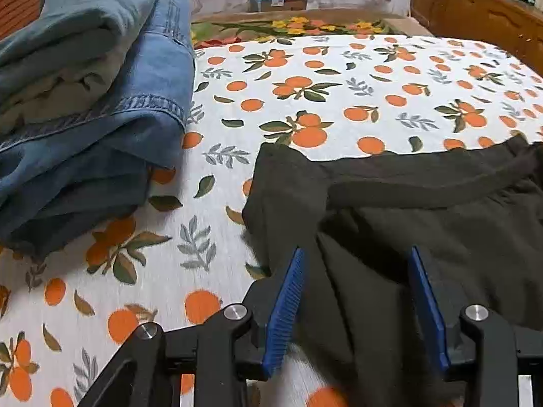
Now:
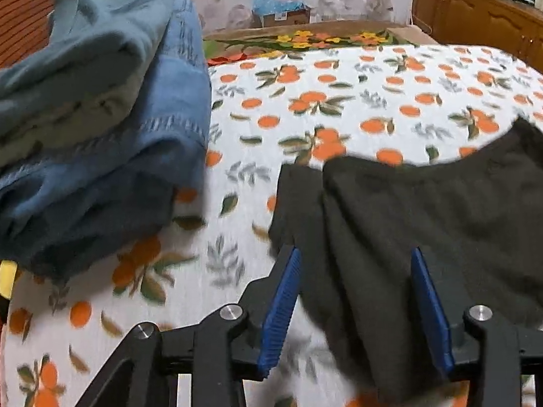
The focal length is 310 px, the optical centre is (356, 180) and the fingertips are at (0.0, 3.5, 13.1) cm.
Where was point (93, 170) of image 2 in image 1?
[70, 147]
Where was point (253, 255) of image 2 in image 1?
[225, 238]
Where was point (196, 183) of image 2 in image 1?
[173, 163]
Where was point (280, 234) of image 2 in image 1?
[254, 217]
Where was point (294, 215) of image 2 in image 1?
[270, 199]
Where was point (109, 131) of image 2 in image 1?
[88, 108]
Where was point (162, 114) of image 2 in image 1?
[141, 93]
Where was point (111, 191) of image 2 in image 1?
[87, 168]
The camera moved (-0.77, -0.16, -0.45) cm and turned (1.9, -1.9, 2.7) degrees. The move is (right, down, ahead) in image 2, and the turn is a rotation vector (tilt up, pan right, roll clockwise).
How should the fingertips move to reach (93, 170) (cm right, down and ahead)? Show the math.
Match in image 1: (70, 147)
Lens distortion: too large to triangulate
Depth ≈ 11.2 cm
Right of the camera ≈ -13.1 cm
Down from the camera ≈ -0.5 cm
Offset = (right, down, depth) − fingertips = (-13.1, -0.5, 11.2) − (0.0, 3.5, 13.1) = (-13.1, -4.0, -1.9) cm
Between the fingers? no
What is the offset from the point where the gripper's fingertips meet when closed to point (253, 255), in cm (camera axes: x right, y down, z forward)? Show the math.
Match in image 1: (225, 238)
Lens distortion: too large to triangulate
Depth ≈ 16.6 cm
Right of the camera ≈ -5.9 cm
Down from the camera ≈ 4.3 cm
Offset = (right, down, depth) − fingertips = (-5.9, 4.3, 16.6) − (0.0, 3.5, 13.1) = (-5.9, 0.8, 3.5) cm
Between the fingers? no
